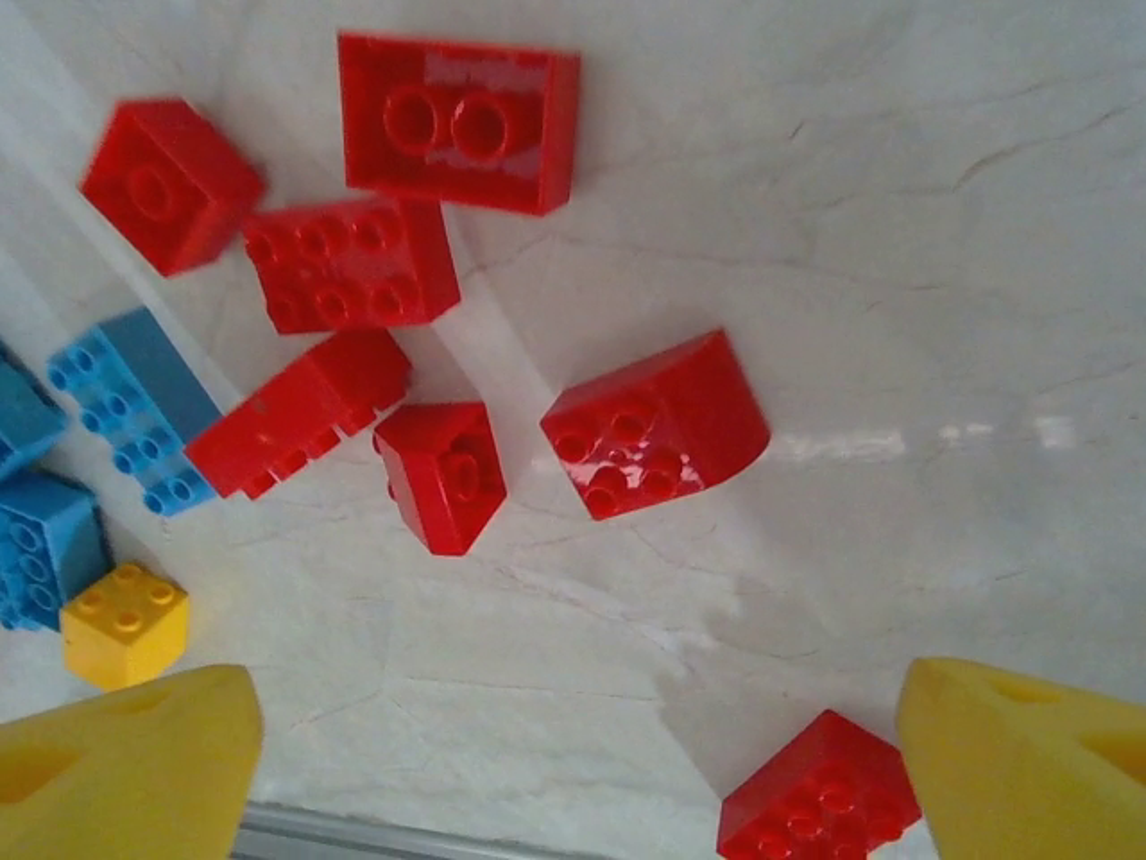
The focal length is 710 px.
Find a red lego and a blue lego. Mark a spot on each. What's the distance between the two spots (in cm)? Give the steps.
Red lego: at (462, 124), depth: about 14.6 cm
Blue lego: at (140, 398), depth: about 21.8 cm
Difference across the image: about 12.4 cm
Depth difference = 21.8 - 14.6 = 7.2 cm
Total distance = sqrt(difference across the image^2 + depth difference^2) = sqrt(12.4^2 + 7.2^2) = 14.3 cm
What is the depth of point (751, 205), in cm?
15.7
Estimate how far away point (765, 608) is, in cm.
20.4
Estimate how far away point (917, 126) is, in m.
0.140
